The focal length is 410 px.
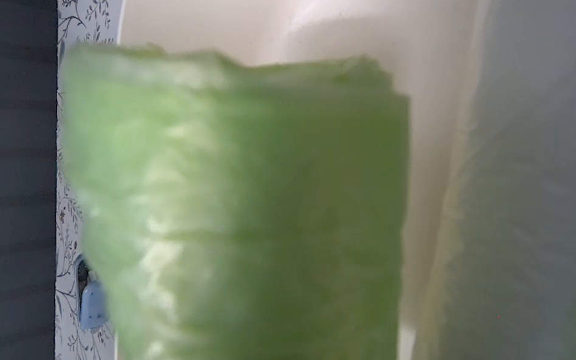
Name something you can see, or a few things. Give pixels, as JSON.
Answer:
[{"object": "light green roll", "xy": [241, 240]}]

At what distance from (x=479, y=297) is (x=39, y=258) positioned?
575 millimetres

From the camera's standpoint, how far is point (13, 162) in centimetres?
49.0

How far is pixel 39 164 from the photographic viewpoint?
1.673 feet

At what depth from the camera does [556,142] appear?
0.253 ft

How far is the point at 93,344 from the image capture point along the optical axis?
39.5 cm

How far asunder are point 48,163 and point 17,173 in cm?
3.5

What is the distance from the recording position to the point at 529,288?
0.275 ft

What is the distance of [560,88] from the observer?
76mm

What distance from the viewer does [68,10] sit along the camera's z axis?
40.3 centimetres

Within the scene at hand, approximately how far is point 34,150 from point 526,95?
0.558 metres

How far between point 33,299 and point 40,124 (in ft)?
0.695

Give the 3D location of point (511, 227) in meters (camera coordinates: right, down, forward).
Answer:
(0.046, 0.009, 0.085)

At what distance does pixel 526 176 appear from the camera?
81 millimetres

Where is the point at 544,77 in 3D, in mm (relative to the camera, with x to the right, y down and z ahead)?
(48, -18, 77)
